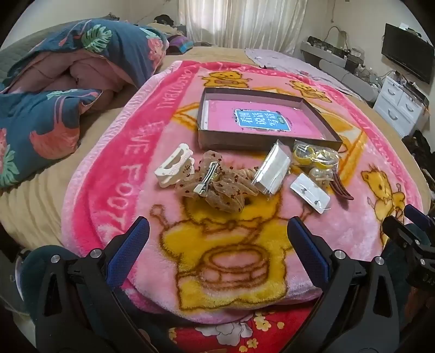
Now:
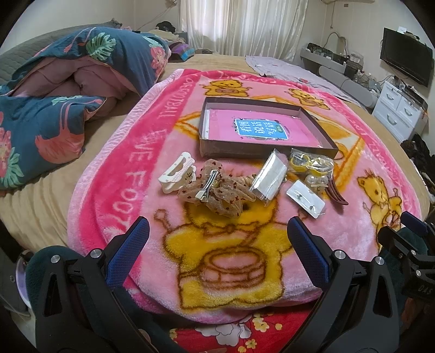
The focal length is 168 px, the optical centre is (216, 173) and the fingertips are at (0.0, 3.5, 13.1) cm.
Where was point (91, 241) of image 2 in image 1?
[85, 240]
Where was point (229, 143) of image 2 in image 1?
[229, 134]
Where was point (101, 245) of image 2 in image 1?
[97, 244]
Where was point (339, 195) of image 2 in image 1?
[344, 189]
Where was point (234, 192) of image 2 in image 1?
[235, 186]
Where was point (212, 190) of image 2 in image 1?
[212, 184]
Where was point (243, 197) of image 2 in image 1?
[245, 190]
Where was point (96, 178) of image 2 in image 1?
[90, 173]
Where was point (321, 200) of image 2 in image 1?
[326, 195]
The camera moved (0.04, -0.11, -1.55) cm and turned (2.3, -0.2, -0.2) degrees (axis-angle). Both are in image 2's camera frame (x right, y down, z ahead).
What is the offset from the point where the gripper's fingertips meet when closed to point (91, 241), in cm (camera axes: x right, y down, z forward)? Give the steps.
In image 1: (85, 240)
Lens distortion: too large to triangulate
Depth by eye ~ 17.0 cm
Right of the camera ~ -17.4 cm
Down from the camera ~ 9.6 cm
From the fingertips = (right, down, depth) - fingertips = (-17.4, 9.6, 17.0) - (0.0, 3.5, 13.1) = (-17.4, 6.1, 3.9) cm
Between the fingers? no
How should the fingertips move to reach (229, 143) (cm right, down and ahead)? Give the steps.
In image 1: (229, 134)
Lens distortion: small
With the camera's turn undone = (229, 134) rotated by (-2.3, 0.2, 0.2) degrees = (230, 141)
Shift in y = 141 - 143 = -2 px, too small to triangulate
Depth by eye ~ 28.9 cm
Right of the camera = (x - centre x) * depth / focal length = (229 - 216) * 28.9 / 168 = 2.2 cm
Down from the camera = (y - centre y) * depth / focal length = (143 - 173) * 28.9 / 168 = -5.2 cm
From the fingertips = (right, down, depth) - fingertips = (2.2, -5.2, 28.9) - (0.0, 3.5, 13.1) = (2.2, -8.7, 15.8) cm
Between the fingers? no
